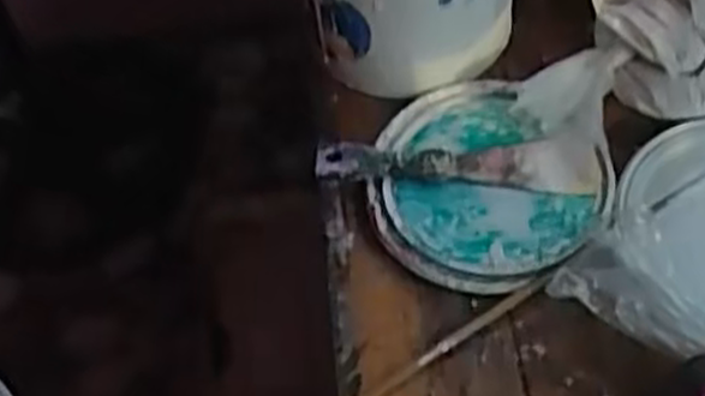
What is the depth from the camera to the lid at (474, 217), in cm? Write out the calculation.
Opposite edges: (365, 186), (614, 186)
Physical size across the view ≈ 18.2 cm
Apparent size = 614 − 365 = 249 px
Focal length ≈ 950 px
Depth = focal length × physical size ÷ apparent size = 950 × 18.2 ÷ 249 = 69.4 cm
